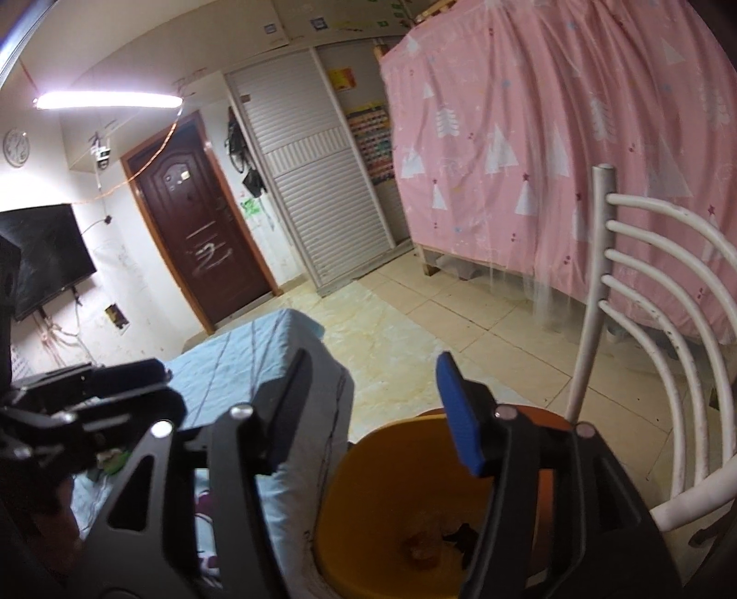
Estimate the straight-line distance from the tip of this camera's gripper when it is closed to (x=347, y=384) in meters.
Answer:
0.346

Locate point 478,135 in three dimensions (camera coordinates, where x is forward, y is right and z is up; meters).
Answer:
(1.107, 0.486, 0.718)

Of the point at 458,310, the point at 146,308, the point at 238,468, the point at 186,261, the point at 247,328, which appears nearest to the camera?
the point at 238,468

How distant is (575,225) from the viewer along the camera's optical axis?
0.801 m

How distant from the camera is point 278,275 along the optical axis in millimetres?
2738

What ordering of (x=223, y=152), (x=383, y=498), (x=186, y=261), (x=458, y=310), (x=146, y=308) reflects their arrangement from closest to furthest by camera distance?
1. (x=383, y=498)
2. (x=458, y=310)
3. (x=146, y=308)
4. (x=223, y=152)
5. (x=186, y=261)

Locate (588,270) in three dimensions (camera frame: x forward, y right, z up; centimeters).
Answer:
(81.7, 78.8, 7.5)

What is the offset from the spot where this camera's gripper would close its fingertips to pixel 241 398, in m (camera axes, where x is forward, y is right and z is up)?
(0.141, -0.146, -0.082)

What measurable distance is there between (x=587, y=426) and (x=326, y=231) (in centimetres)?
221.9

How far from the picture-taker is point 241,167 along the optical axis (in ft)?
6.229

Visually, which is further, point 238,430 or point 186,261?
point 186,261

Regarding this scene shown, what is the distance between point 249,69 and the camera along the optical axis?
152.7cm

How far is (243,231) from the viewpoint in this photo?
2442 mm

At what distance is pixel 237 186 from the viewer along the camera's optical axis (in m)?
2.297

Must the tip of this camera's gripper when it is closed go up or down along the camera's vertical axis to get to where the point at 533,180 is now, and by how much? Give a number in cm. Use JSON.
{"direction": "up", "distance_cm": 46.7}

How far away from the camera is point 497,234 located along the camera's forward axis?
1211 mm

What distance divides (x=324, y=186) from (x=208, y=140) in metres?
1.294

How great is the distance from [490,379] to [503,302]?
52.6 centimetres

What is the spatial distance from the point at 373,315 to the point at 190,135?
244.1 centimetres

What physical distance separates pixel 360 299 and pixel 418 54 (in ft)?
5.456

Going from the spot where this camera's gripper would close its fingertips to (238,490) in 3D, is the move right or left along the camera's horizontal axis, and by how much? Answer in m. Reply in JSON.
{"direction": "left", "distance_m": 0.032}

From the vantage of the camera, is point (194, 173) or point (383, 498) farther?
point (194, 173)

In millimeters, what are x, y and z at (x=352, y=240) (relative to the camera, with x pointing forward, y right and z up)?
(2292, -172, 407)

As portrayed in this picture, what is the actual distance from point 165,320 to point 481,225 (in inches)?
109.94

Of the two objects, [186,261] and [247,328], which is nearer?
[247,328]

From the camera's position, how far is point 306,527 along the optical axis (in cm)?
16.3

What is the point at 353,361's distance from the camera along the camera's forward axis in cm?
147.7
